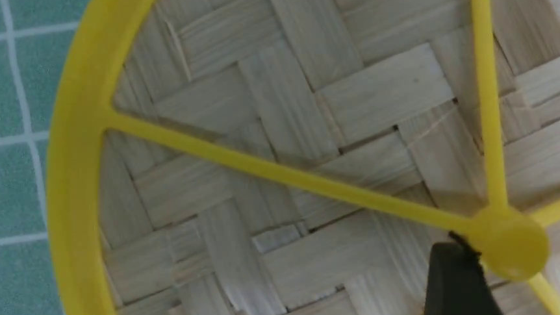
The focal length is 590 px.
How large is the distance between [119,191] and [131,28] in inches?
1.71

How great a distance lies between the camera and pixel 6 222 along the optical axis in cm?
24.0

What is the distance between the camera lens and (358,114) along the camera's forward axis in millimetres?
148

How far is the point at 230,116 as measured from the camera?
15.3cm

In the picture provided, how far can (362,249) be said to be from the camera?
0.493ft

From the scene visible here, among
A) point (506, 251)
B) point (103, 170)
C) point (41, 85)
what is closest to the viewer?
point (506, 251)

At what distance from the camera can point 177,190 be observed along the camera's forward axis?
0.158 metres

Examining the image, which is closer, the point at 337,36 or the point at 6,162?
the point at 337,36

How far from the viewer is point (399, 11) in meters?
0.147

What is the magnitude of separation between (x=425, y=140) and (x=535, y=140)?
0.093 ft

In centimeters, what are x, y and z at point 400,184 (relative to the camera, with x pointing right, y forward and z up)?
(3.1, 14.8, -0.7)

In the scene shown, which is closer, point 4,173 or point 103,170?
point 103,170

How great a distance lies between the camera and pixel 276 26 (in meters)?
0.151

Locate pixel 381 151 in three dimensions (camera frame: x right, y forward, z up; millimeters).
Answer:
(26, 148, 1)

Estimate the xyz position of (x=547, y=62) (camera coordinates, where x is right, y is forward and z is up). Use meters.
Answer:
(0.067, 0.145, 0.024)

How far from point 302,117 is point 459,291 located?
0.068 m

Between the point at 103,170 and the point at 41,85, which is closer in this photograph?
the point at 103,170

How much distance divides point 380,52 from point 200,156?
5.4 centimetres

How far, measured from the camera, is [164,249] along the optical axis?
15.9cm

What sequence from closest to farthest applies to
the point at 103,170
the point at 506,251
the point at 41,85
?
the point at 506,251 < the point at 103,170 < the point at 41,85

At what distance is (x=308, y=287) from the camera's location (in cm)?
15.1
